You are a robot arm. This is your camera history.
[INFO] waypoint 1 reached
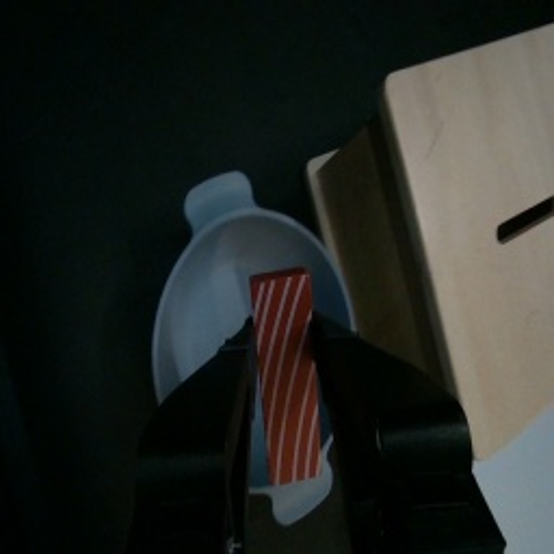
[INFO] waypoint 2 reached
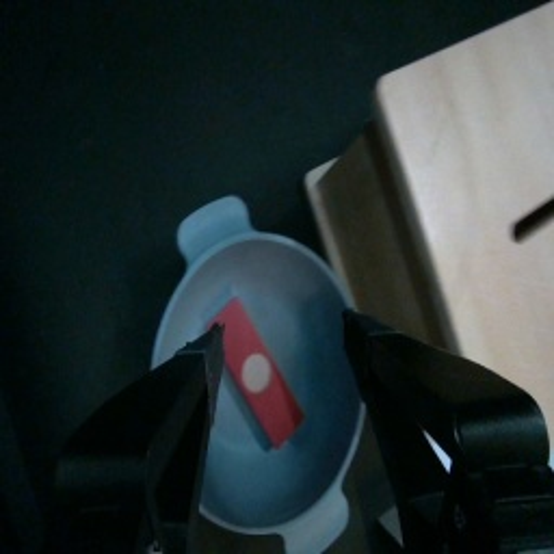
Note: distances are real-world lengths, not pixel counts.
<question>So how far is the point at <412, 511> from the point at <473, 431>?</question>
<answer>39mm</answer>
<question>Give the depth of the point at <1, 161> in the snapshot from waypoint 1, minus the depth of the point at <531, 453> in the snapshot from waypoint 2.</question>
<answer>155mm</answer>
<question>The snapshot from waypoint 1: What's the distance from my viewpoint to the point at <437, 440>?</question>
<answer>71mm</answer>
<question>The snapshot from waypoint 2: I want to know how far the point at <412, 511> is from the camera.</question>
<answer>99mm</answer>
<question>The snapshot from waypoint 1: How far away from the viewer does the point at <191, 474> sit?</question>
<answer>69mm</answer>
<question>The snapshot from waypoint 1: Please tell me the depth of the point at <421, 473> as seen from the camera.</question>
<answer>71mm</answer>
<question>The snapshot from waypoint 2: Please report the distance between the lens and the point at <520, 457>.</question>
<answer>72mm</answer>
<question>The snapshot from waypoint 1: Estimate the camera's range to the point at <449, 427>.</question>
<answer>72mm</answer>
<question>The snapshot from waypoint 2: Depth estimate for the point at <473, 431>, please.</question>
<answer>72mm</answer>
